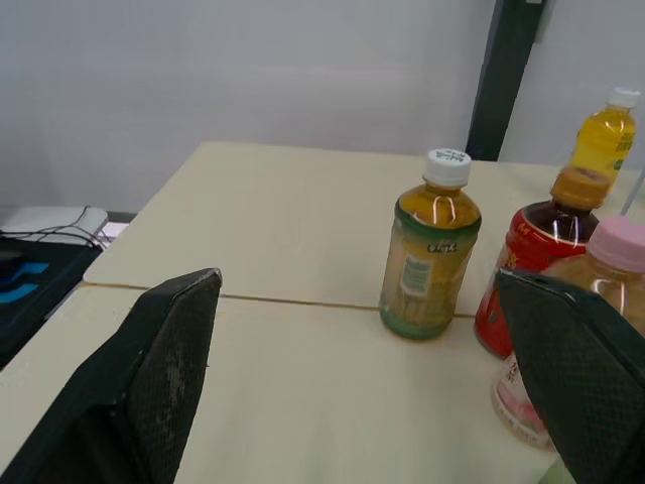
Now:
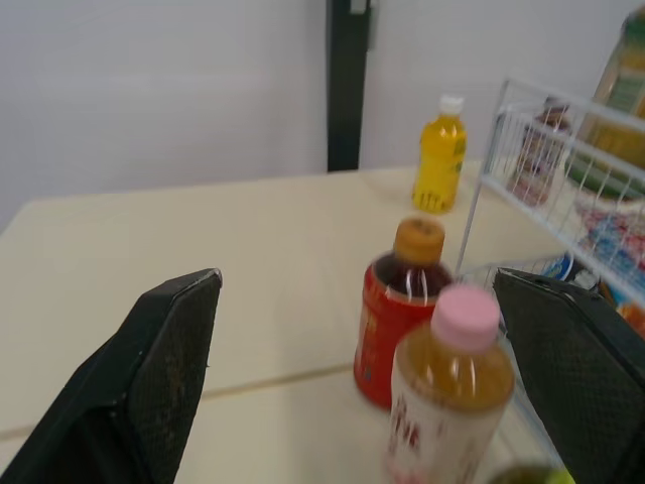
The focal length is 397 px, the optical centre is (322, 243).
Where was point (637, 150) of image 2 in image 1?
out of view
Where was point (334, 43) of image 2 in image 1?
[499, 32]
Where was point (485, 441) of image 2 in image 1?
hidden
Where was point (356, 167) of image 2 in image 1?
[495, 160]
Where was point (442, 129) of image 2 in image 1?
[606, 122]
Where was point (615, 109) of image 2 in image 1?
out of view
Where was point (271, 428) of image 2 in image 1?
[391, 343]
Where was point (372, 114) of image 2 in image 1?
[523, 110]
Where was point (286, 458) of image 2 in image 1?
[402, 368]
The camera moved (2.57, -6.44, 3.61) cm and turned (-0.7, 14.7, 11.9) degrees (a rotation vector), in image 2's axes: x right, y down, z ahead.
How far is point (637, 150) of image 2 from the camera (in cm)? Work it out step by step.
Match in image 1: out of view, so can't triangulate
Depth by eye ≈ 25.3 cm
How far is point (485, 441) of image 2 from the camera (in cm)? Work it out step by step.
Match in image 1: hidden, so can't triangulate
Depth by eye ≈ 20.4 cm
